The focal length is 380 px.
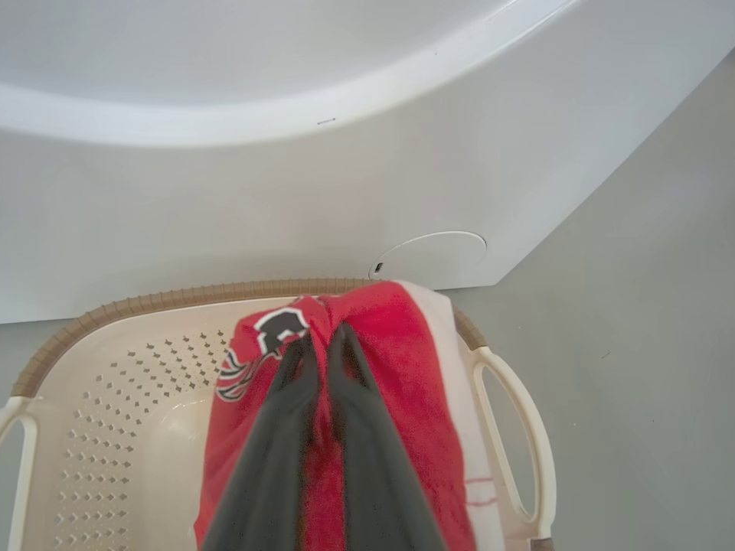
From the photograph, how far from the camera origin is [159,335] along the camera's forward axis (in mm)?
265

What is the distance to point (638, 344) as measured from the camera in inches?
20.00

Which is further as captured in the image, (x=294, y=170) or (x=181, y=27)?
(x=294, y=170)

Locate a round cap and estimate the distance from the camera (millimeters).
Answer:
[436,252], 357 millimeters

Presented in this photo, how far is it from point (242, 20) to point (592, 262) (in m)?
0.56

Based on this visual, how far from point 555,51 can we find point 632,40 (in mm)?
43

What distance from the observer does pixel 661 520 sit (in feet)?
1.28

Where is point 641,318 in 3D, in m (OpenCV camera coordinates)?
(0.374, 0.060, 0.531)

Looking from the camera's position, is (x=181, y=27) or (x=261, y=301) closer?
(x=181, y=27)

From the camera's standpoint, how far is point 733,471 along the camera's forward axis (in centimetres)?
44.0

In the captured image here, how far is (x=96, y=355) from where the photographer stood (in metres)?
0.25

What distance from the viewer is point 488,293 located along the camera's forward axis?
492 millimetres

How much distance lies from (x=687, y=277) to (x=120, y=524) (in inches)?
29.60

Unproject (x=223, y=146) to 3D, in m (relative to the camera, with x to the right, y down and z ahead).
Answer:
(-0.081, -0.072, 0.207)

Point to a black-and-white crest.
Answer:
[278,326]

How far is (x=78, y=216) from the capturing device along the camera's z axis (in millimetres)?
220

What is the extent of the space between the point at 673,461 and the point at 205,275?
545mm

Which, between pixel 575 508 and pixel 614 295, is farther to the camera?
pixel 614 295

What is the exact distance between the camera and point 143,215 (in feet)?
0.77
